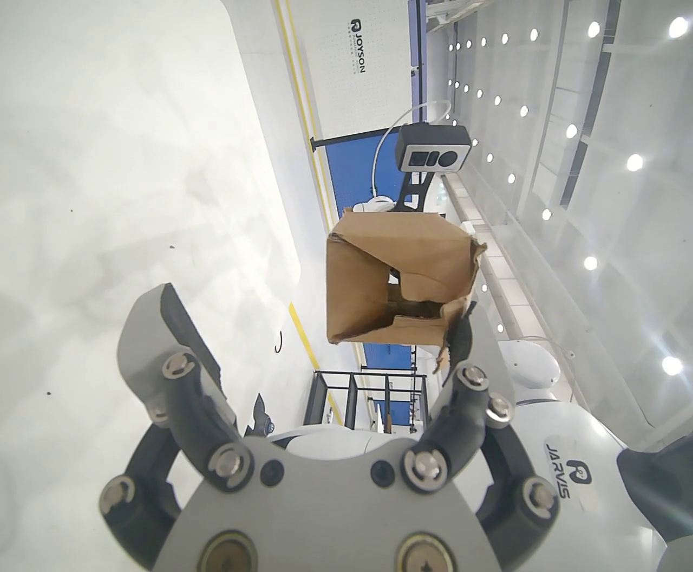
> Distance of the spot at [201, 121] relative to the spot at [479, 195]? [centimeters] Answer in a sentence.
From the spot at [479, 195] to the spot at [201, 121] it is 715 cm.
> Which is the more faraway one, the spot at [405, 88] or the spot at [479, 195]? Answer in a sentence.
Of the spot at [405, 88] and the spot at [479, 195], the more distant from the viewpoint is the spot at [479, 195].
> distance the spot at [516, 369] and the spot at [504, 105]
[centimeters] Answer in a sentence.
Taking depth into account, the spot at [516, 369] and the spot at [504, 105] are 669 cm apart.
